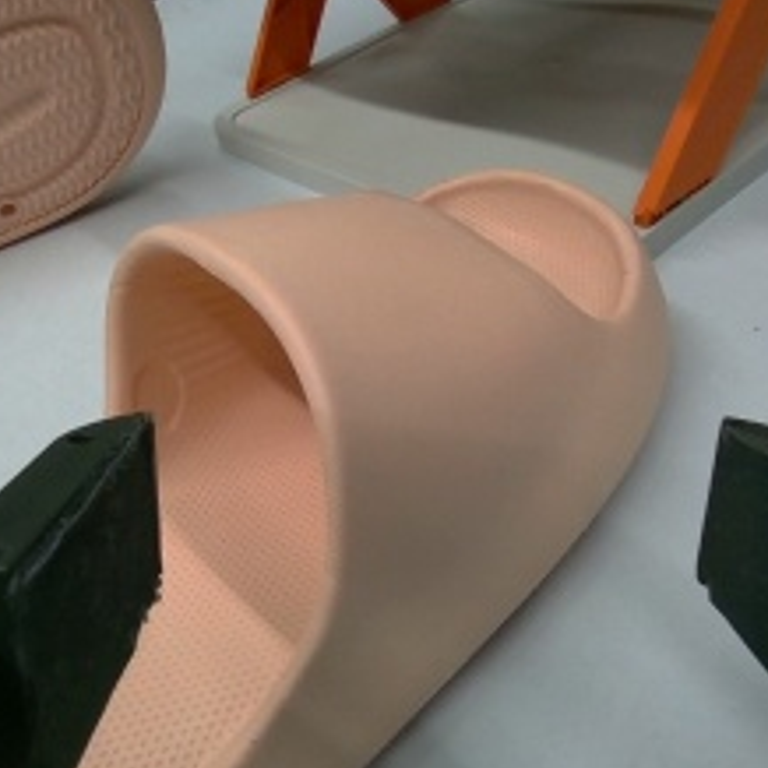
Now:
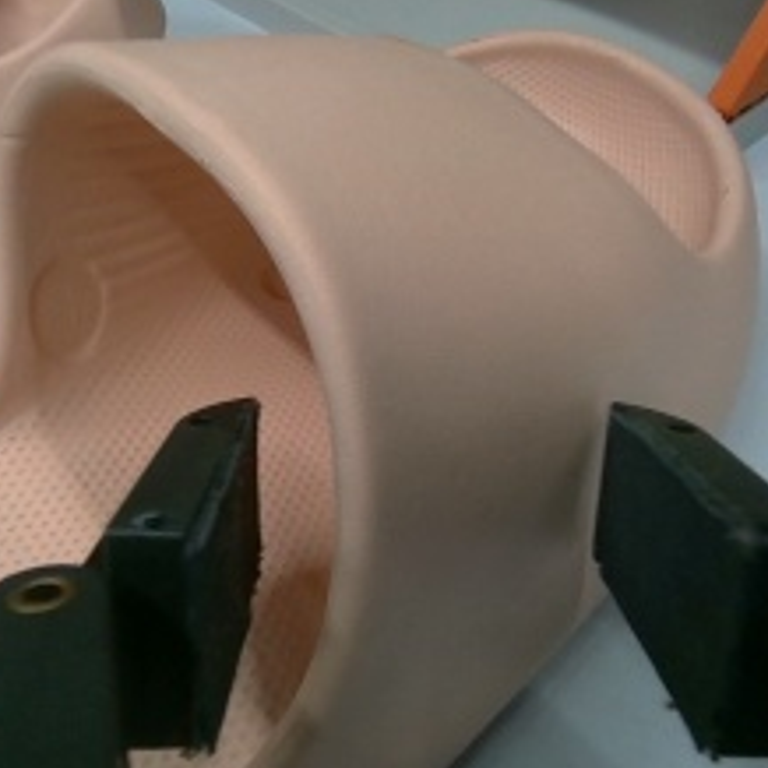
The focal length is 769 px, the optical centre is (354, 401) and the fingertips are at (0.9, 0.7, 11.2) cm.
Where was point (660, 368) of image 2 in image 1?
[577, 410]
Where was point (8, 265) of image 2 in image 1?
[118, 369]
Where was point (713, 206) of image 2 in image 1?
[619, 285]
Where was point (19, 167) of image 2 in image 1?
[125, 304]
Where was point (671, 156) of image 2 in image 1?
[588, 252]
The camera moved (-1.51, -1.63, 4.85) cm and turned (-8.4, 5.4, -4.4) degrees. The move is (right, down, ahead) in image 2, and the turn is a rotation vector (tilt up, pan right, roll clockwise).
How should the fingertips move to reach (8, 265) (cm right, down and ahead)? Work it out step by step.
Same point in image 1: (118, 369)
Lens distortion: small
Without the rotation = (118, 369) rotated by (8.4, -5.4, 4.4) degrees = (38, 229)
Shift in y = 229 - 265 = -36 px
Pixels from centre = 229 - 401 = -172 px
Depth = (focal length * move down - pixels from centre * move ahead) / shift = (769 * (-1.63) - (-172) * 4.85) / (-36) = (-1253.47 - (-834.2)) / (-36) = -419.27 / (-36) = 11.6 cm
Right of the camera = (x - centre x) * depth / focal length = (8 - 354) * 11.6 / 769 = -5.2 cm
Down from the camera = (y - centre y) * depth / focal length = (265 - 401) * 11.6 / 769 = -2.1 cm
From the fingertips = (right, down, depth) - fingertips = (-5.2, -2.1, 11.6) - (0.9, 0.7, 11.2) = (-6.1, -2.8, 0.4) cm
If I closed now, would that point be between the fingertips? no
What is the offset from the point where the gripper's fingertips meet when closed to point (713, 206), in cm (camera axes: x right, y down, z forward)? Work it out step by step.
Same point in image 1: (619, 285)
Lens distortion: small
Without the rotation = (619, 285) rotated by (8.4, -5.4, 4.4) degrees = (559, 190)
Shift in x = 559 - 713 = -154 px
Pixels from centre = 559 - 354 = 205 px
Depth = (focal length * move right - pixels from centre * move ahead) / shift = (769 * (-1.51) - 205 * 4.85) / (-154) = (-1161.19 - 994.25) / (-154) = -2155.44 / (-154) = 14.0 cm
Right of the camera = (x - centre x) * depth / focal length = (713 - 354) * 14.0 / 769 = 6.5 cm
Down from the camera = (y - centre y) * depth / focal length = (206 - 401) * 14.0 / 769 = -3.6 cm
From the fingertips = (right, down, depth) - fingertips = (6.5, -3.6, 14.0) - (0.9, 0.7, 11.2) = (5.6, -4.3, 2.8) cm
If I closed now, would that point be between the fingertips? no
